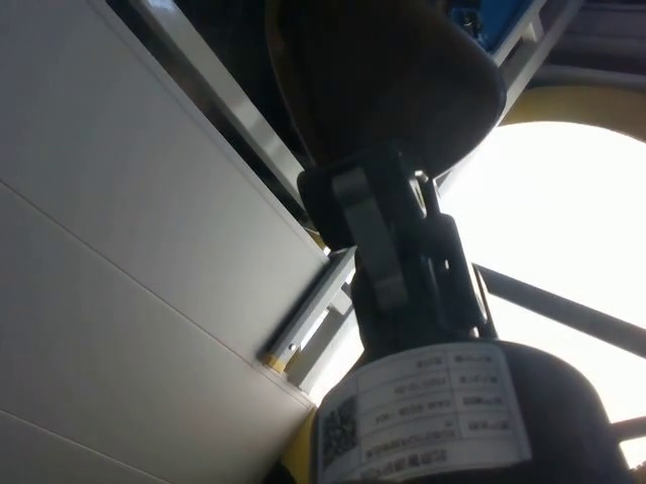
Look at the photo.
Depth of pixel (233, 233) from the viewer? Approximately 59.9 in.
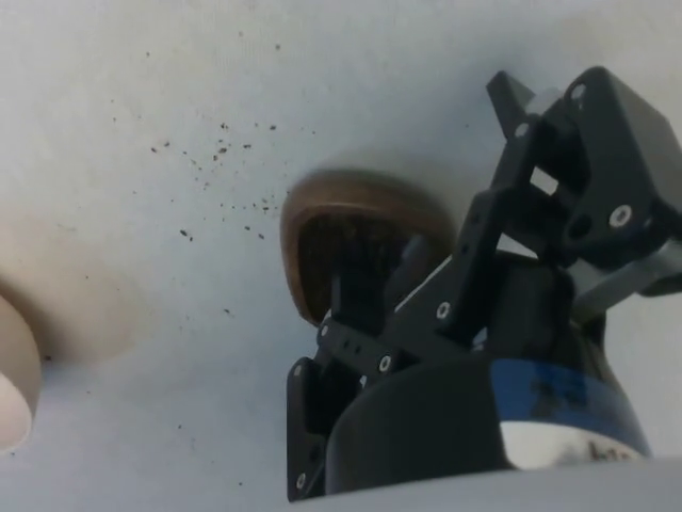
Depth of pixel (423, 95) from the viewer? Approximately 10.0 in.
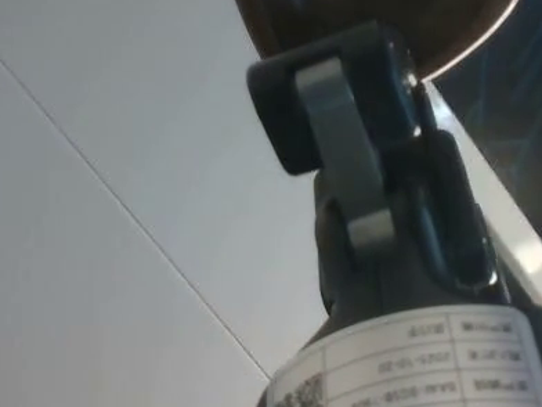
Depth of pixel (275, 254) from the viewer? Approximately 51.8 in.
